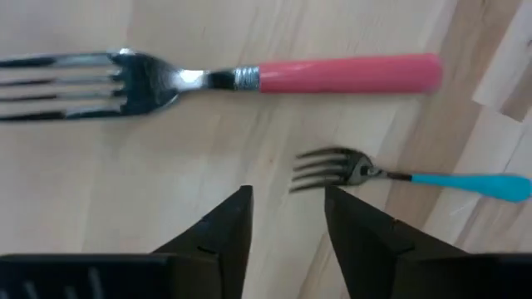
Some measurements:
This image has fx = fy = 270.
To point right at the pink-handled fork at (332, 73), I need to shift 1.9 cm right and 4.7 cm up.
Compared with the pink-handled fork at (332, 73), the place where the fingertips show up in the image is lower.
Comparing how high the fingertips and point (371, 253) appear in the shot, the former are higher.
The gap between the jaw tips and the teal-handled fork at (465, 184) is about 12.2 cm.
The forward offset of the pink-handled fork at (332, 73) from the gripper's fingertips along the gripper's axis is 3.1 cm.
